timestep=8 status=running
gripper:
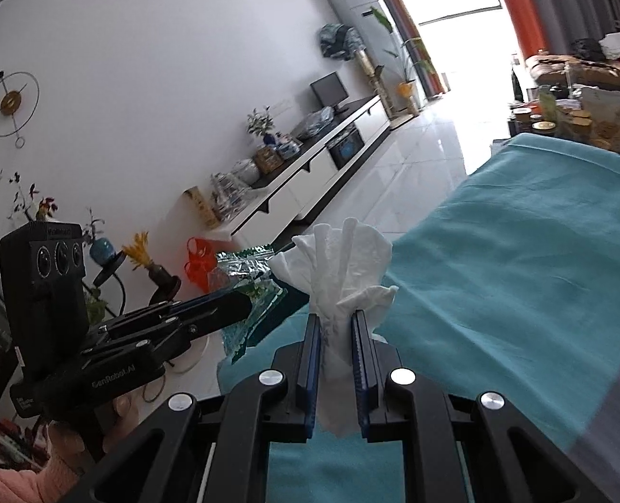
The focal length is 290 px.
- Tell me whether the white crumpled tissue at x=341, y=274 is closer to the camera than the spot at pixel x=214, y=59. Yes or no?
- Yes
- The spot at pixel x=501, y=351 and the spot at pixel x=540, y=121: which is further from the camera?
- The spot at pixel x=540, y=121
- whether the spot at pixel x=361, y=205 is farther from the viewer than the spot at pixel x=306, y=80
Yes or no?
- No
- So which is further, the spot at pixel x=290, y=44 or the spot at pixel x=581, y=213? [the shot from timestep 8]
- The spot at pixel x=290, y=44
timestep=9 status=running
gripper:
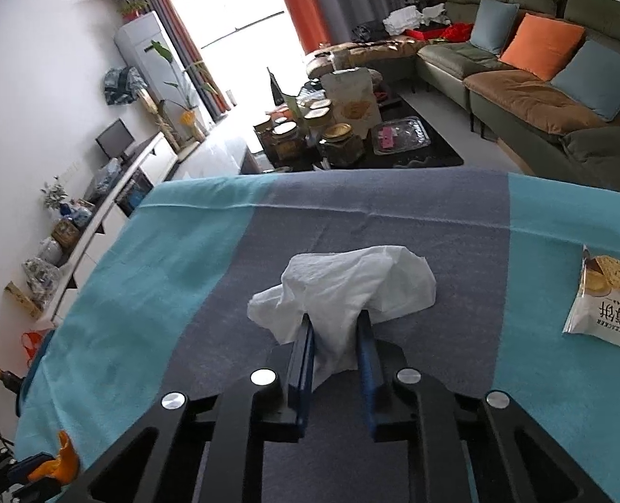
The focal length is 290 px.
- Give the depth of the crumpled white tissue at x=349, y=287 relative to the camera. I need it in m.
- 0.12 metres
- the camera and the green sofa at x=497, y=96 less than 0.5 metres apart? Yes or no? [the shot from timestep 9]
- No
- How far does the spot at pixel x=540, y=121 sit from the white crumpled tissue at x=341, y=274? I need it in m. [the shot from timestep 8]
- 1.12 metres
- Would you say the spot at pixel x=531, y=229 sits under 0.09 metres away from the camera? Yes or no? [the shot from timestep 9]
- No
